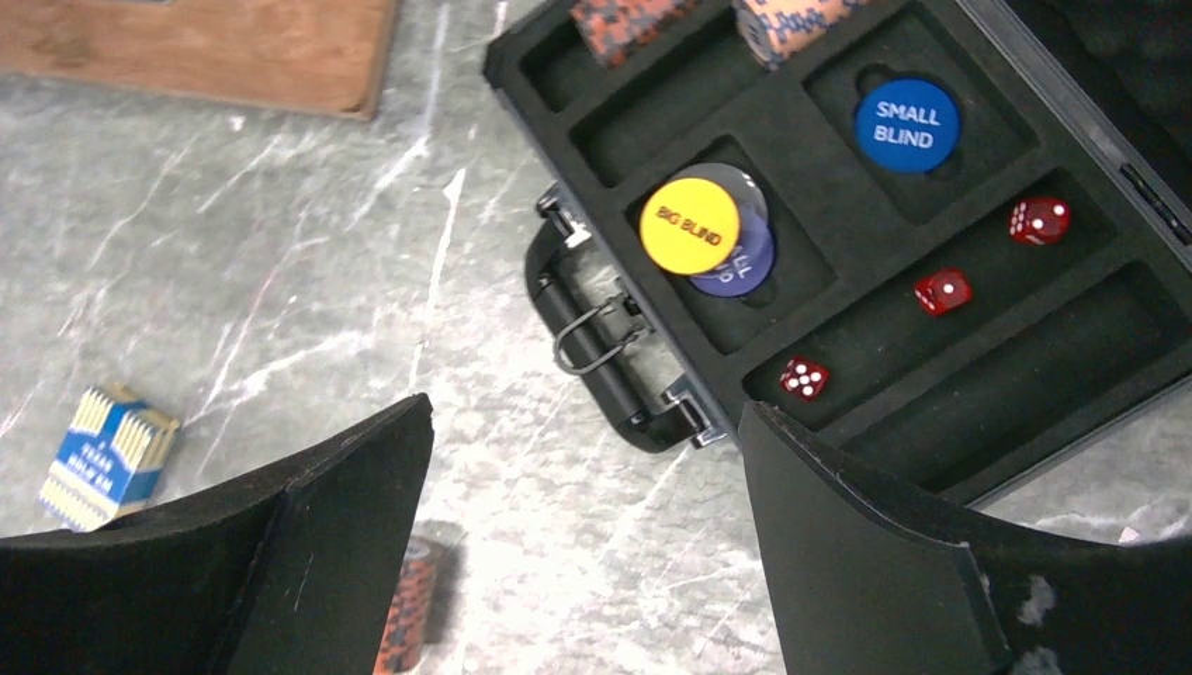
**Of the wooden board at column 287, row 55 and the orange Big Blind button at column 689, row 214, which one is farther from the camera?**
The wooden board.

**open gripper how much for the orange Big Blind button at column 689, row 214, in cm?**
Approx. 4.9 centimeters.

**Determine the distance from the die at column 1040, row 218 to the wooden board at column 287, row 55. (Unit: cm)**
Approx. 45.4 centimeters.

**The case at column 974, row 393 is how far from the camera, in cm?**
Approx. 29.3 centimeters.

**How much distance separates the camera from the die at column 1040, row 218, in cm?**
Approx. 27.5 centimeters.

